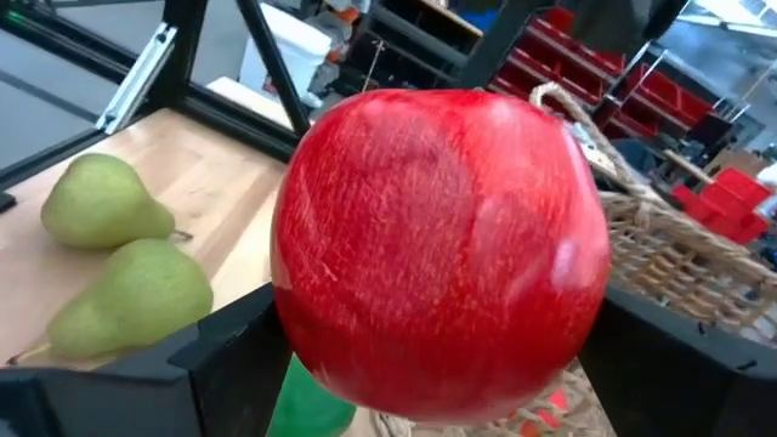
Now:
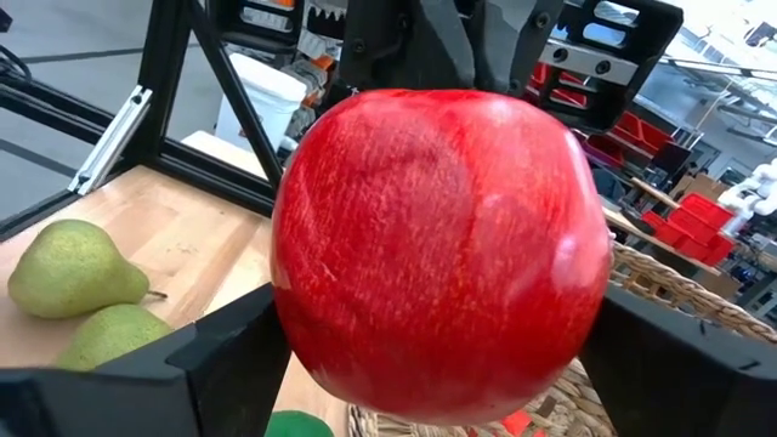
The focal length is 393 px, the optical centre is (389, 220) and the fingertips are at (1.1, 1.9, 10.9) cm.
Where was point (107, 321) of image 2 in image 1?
[135, 253]
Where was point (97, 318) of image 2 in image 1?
[126, 250]
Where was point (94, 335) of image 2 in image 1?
[123, 266]
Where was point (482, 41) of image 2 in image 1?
out of view
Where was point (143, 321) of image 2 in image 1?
[170, 256]
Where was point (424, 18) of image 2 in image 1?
out of view
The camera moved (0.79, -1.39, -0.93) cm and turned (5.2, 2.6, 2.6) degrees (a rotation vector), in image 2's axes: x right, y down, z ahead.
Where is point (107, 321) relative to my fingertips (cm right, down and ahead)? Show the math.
Match in image 1: (135, 253)
Lens distortion: small
Without the rotation = (135, 253) rotated by (-5.2, -2.6, -2.6) degrees = (108, 303)
Shift in y = 303 − 321 = -18 px
Pixels from centre = 303 − 220 = 83 px
Depth = (focal length × move down − pixels from centre × move ahead) / shift = (393 × (-1.39) − 83 × (-0.93)) / (-18) = (-546.27 − (-77.19)) / (-18) = -469.08 / (-18) = 26.1 cm
Right of the camera ≈ -19.0 cm
Down from the camera ≈ 6.8 cm
From the fingertips = (right, down, depth) − fingertips = (-19.0, 6.8, 26.1) − (1.1, 1.9, 10.9) = (-20.1, 4.9, 15.2) cm
Would closing now pinch that exact spot? no
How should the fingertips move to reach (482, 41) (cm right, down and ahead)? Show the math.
Match in image 1: out of view, so can't triangulate
Depth by eye ≈ 10.5 cm
Right of the camera = (x − centre x) × depth / focal length = (482 − 389) × 10.5 / 393 = 2.5 cm
Down from the camera = (y − centre y) × depth / focal length = (41 − 220) × 10.5 / 393 = -4.8 cm
From the fingertips = (right, down, depth) − fingertips = (2.5, -4.8, 10.5) − (1.1, 1.9, 10.9) = (1.4, -6.7, -0.4) cm
Would closing now pinch that exact spot? no
